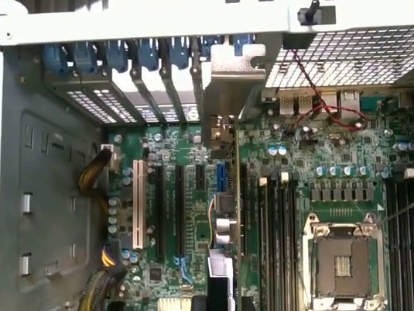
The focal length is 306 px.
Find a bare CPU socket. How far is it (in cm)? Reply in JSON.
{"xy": [345, 264], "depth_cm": 29.2}
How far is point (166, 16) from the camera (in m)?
0.162
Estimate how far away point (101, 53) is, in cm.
19.9
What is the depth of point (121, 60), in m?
0.194
